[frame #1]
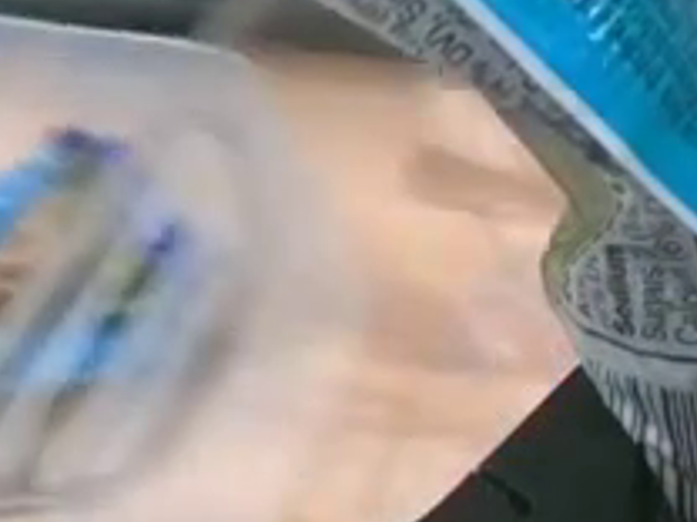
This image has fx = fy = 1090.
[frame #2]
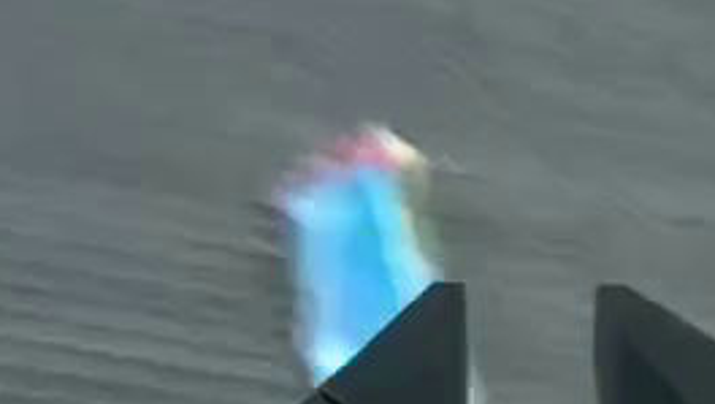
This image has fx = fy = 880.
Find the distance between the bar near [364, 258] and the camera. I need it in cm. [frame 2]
26.3
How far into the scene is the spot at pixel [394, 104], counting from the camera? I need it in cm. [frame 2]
28.6
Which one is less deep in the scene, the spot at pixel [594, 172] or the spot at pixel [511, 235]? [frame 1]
spot at pixel [594, 172]
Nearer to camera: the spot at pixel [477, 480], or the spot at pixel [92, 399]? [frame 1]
spot at pixel [477, 480]
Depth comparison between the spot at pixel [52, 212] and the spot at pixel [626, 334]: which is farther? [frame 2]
spot at pixel [52, 212]
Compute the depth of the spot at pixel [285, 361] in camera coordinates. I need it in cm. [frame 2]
25.8
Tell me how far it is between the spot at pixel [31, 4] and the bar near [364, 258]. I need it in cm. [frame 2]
13.5
